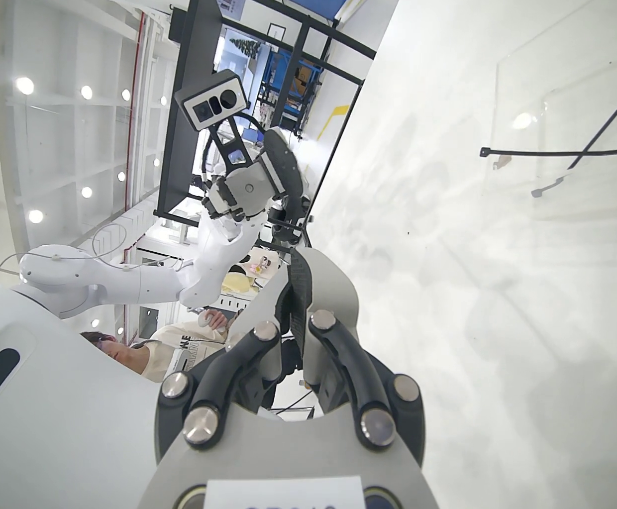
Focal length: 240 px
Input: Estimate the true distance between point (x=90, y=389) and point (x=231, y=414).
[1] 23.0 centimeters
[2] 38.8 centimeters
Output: [2]
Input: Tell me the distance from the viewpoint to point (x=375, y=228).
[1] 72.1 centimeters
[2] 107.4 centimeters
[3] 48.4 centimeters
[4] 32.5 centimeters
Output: [4]
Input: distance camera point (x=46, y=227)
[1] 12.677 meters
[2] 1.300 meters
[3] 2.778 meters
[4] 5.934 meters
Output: [3]
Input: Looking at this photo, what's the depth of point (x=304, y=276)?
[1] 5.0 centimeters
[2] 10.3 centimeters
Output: [2]
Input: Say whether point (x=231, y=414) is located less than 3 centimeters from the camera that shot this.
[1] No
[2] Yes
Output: [1]
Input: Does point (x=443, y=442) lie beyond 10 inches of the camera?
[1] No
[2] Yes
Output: [1]
